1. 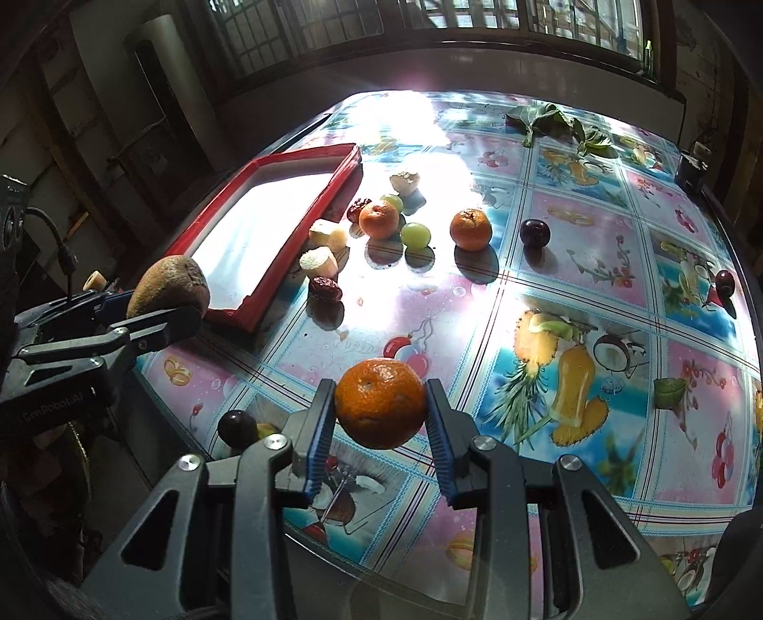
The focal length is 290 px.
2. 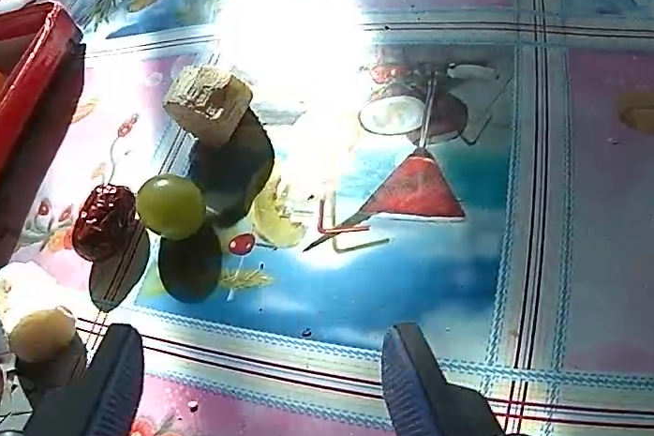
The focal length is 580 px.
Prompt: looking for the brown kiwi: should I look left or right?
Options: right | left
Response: left

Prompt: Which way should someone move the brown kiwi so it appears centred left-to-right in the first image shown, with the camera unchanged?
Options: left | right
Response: right

